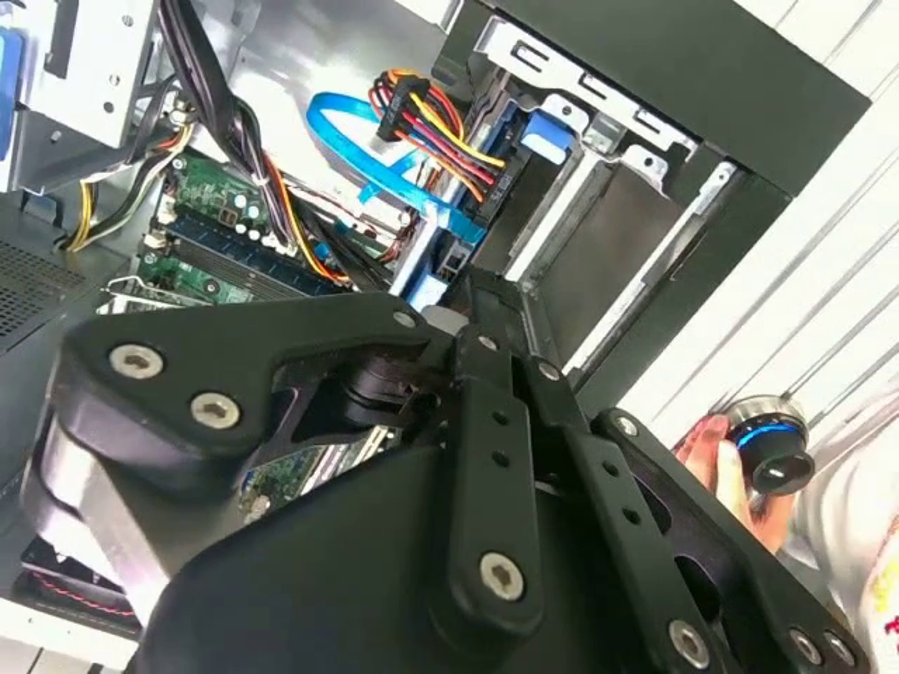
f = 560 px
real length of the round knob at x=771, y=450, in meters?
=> 0.078
